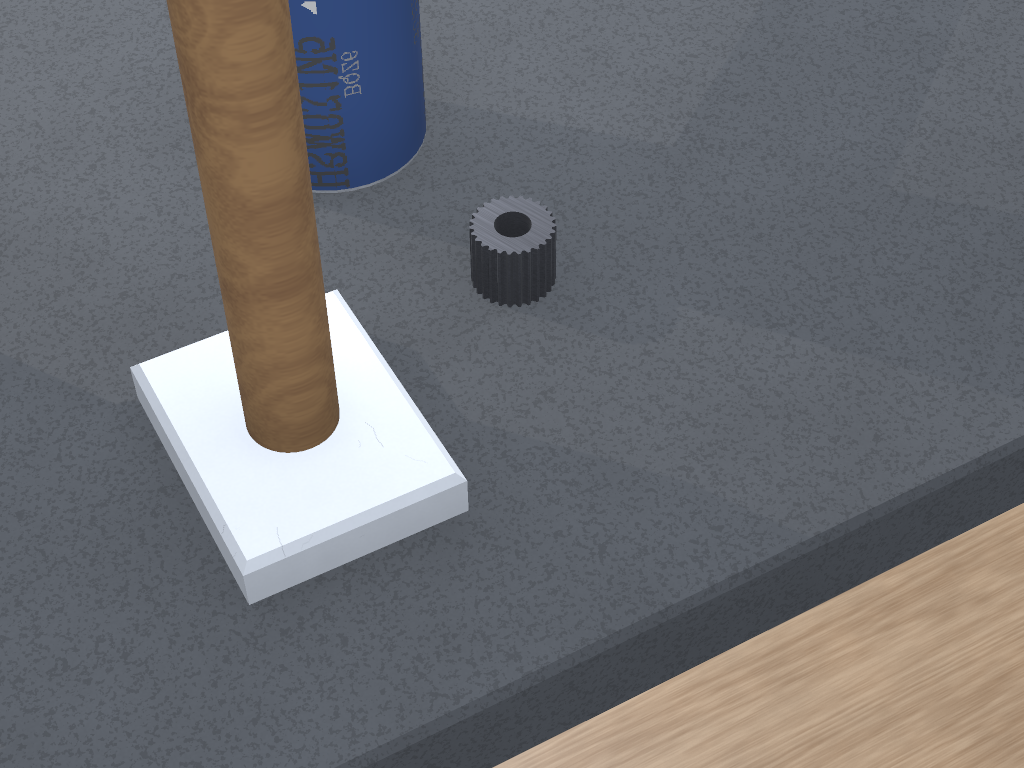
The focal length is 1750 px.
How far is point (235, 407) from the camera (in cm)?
41.4
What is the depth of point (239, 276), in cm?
36.3
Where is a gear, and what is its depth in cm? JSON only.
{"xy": [513, 250], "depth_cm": 44.3}
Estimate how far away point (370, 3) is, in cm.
44.1
